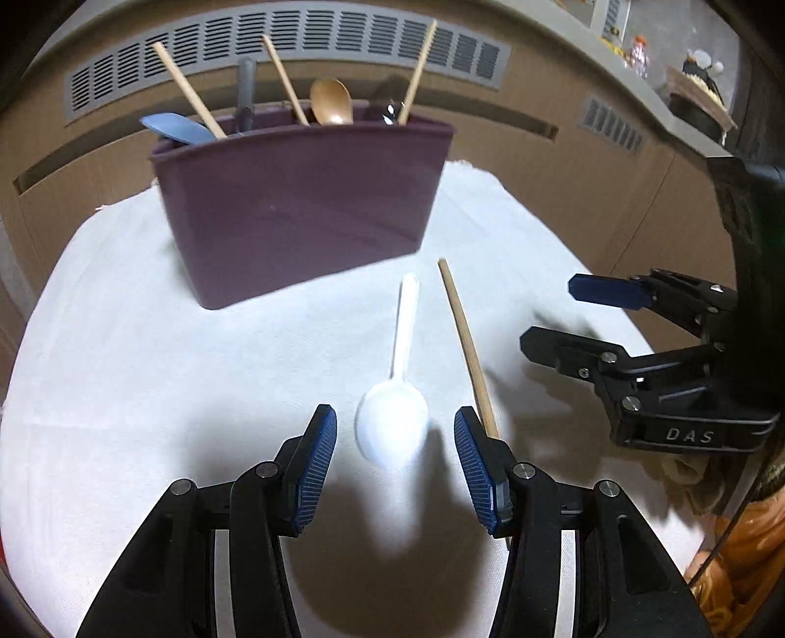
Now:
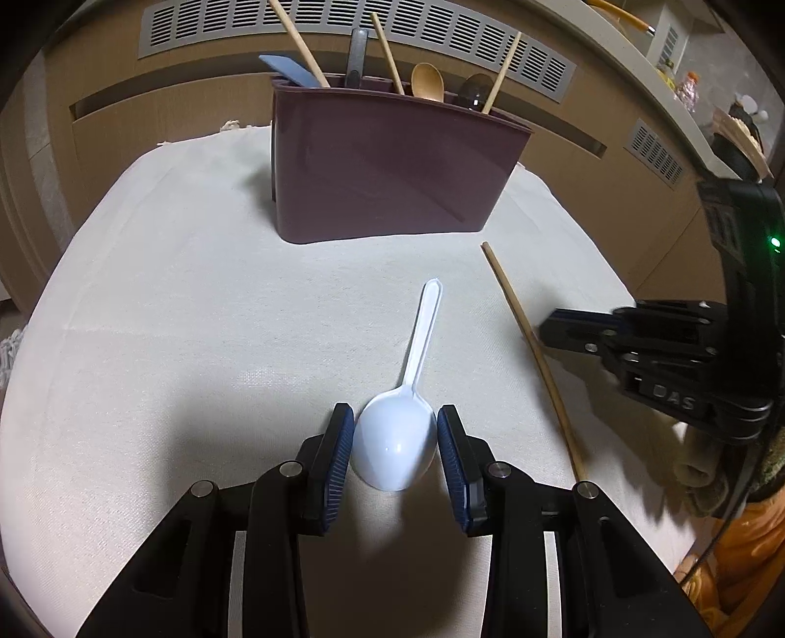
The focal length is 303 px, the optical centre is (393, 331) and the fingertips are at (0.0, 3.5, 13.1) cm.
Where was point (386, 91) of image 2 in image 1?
[280, 125]
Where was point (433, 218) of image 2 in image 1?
[358, 251]
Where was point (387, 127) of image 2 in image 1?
[285, 166]
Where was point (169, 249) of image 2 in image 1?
[101, 332]
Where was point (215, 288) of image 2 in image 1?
[140, 371]
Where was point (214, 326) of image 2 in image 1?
[142, 413]
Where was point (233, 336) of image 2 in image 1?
[158, 422]
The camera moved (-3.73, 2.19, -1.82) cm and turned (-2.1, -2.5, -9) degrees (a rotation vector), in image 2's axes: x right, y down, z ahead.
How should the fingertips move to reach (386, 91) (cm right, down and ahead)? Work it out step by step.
In image 1: (280, 125)
Lens distortion: too large to triangulate
Depth: about 17.9 cm
Right of the camera: about -0.5 cm
Down from the camera: about -18.5 cm
Offset = (right, down, depth) - fingertips = (-0.5, -18.5, 17.9) - (0.0, 3.5, 13.1) = (-0.5, -22.0, 4.8) cm
Would closing now pinch that exact spot? no
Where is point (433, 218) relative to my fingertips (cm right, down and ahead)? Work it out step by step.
In image 1: (358, 251)
Lens distortion: too large to triangulate
Depth: about 21.7 cm
Right of the camera: about 3.1 cm
Down from the camera: about -8.6 cm
Offset = (right, down, depth) - fingertips = (3.1, -8.6, 21.7) - (0.0, 3.5, 13.1) = (3.1, -12.1, 8.6) cm
Would closing now pinch that exact spot? no
